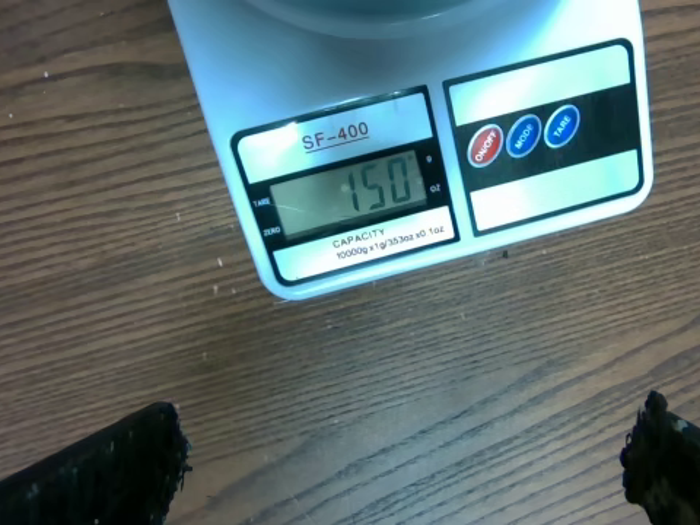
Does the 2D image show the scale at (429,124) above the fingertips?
yes
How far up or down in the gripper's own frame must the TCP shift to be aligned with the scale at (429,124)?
up by 4.4 centimeters
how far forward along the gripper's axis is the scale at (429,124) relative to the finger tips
~9.6 centimeters
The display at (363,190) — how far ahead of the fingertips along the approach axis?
~8.9 centimeters
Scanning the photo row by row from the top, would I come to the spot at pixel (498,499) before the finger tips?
no
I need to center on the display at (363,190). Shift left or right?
left
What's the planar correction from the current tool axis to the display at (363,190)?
left by 1.8 centimeters, then up by 2.2 centimeters
